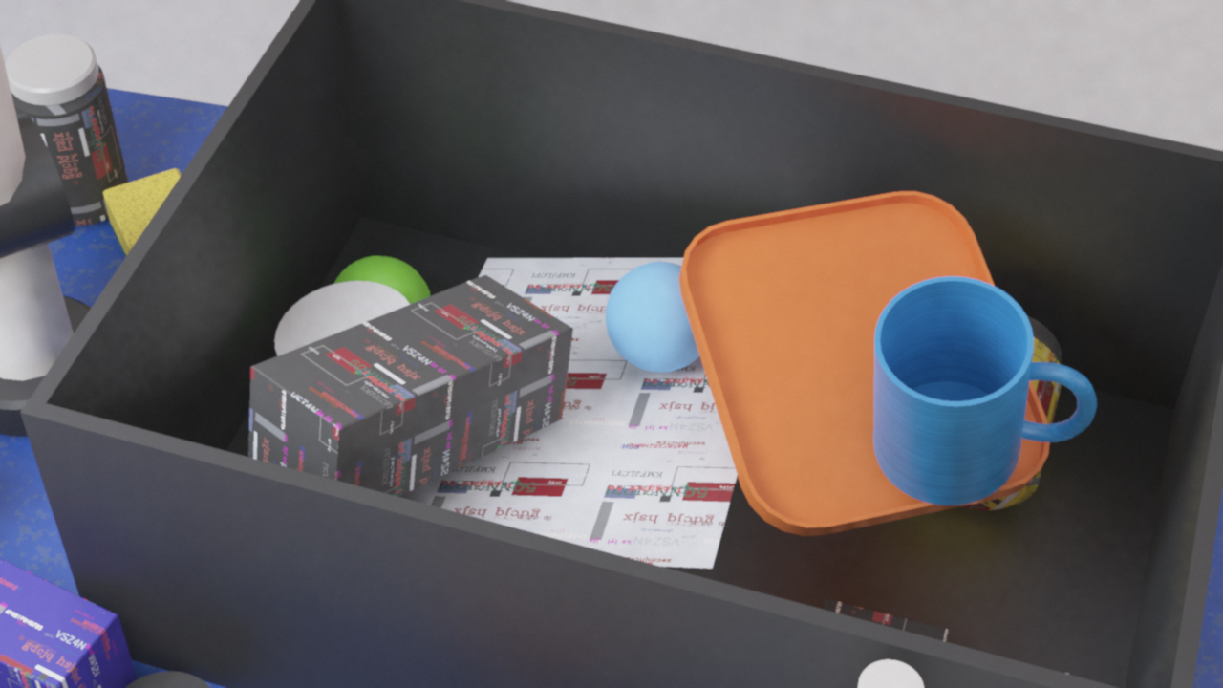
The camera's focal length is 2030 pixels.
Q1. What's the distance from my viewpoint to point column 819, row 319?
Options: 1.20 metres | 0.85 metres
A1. 1.20 metres

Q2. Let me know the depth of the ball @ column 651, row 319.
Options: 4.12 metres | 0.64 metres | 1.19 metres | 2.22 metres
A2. 1.19 metres

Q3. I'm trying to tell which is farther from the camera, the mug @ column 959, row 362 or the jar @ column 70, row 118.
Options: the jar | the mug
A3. the jar

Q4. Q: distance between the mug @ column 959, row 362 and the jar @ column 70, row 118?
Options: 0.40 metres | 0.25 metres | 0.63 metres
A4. 0.63 metres

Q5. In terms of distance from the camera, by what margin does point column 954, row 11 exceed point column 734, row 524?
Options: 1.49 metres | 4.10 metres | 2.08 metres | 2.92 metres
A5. 1.49 metres

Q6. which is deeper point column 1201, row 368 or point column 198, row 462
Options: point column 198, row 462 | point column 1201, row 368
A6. point column 1201, row 368

